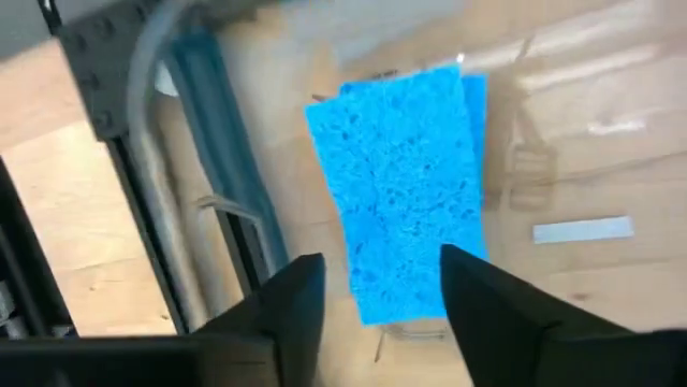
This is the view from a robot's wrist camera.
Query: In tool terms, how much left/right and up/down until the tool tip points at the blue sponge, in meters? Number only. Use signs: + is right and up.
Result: +0.013, +0.010
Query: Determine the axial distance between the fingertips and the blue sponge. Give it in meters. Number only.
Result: 0.038
